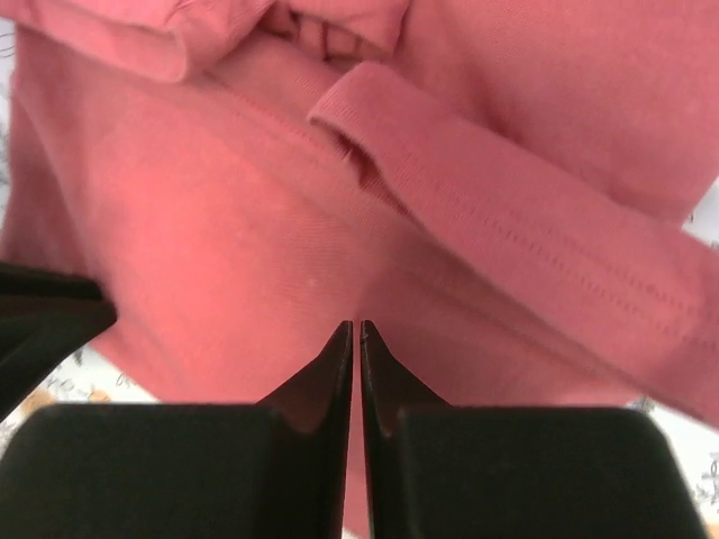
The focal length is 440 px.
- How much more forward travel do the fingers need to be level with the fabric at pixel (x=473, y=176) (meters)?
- 0.005 m more.
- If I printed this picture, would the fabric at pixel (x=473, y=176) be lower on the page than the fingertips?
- No.
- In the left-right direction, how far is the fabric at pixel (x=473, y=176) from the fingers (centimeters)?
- My estimate is 2.9 cm right.
